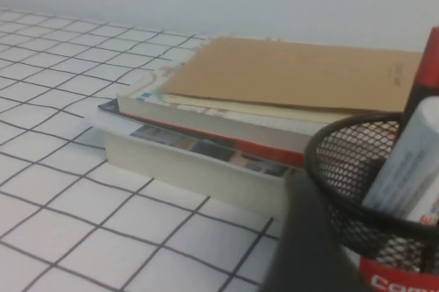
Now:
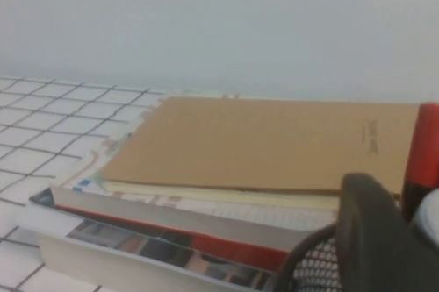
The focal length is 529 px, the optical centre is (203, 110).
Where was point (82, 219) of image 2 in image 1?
[142, 124]
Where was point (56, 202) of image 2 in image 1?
[121, 110]
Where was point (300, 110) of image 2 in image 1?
[335, 52]
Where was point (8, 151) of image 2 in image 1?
[70, 76]
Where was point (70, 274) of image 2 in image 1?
[129, 168]
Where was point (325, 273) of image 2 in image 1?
[344, 149]
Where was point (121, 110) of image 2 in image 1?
[169, 50]
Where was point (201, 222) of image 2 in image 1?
[243, 129]
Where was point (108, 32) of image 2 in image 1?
out of view
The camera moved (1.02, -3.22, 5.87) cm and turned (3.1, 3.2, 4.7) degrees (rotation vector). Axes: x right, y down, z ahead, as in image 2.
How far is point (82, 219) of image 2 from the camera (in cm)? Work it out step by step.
Same point in image 1: (142, 124)
Lens distortion: small
With the camera's turn undone = (142, 124) rotated by (-3.1, -3.2, -4.7) degrees = (114, 159)
Shift in y = 159 - 219 = -60 px
Pixels from centre = 159 - 110 = 49 px
Depth = (focal length * move down - pixels from centre * move ahead) / shift = (529 * (-3.22) - 49 * 5.87) / (-60) = (-1703.38 - 287.63) / (-60) = -1991.01 / (-60) = 33.2 cm
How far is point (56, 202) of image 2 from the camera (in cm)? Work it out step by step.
Same point in image 1: (121, 110)
Lens distortion: small
With the camera's turn undone = (121, 110) rotated by (-3.1, -3.2, -4.7) degrees = (92, 147)
Shift in y = 147 - 202 = -55 px
Pixels from centre = 147 - 110 = 37 px
Depth = (focal length * move down - pixels from centre * move ahead) / shift = (529 * (-3.22) - 37 * 5.87) / (-55) = (-1703.38 - 217.19) / (-55) = -1920.57 / (-55) = 34.9 cm
